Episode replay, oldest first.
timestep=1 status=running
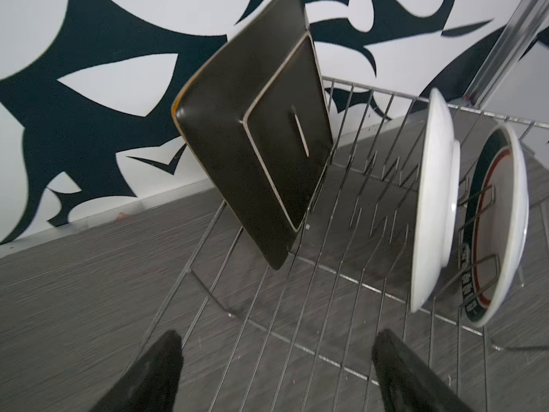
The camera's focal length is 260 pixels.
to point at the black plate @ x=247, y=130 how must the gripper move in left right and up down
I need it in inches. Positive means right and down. [-0.8, -1.7]
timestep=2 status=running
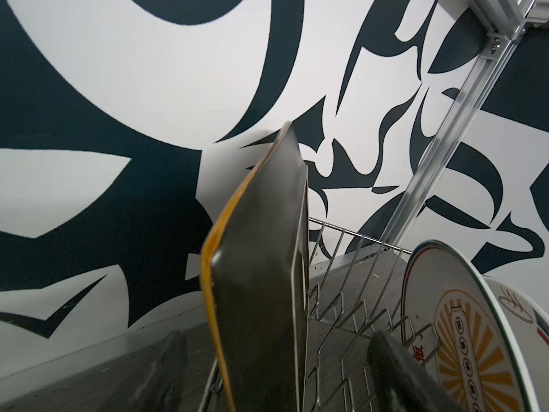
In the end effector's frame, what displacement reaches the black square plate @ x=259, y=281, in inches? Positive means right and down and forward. [-0.2, -0.8, 0.3]
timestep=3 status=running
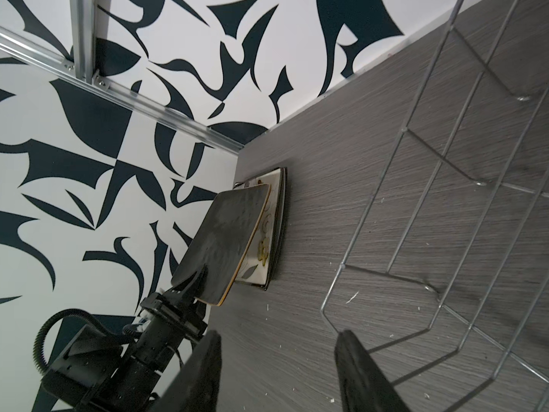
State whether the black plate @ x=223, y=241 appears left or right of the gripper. left
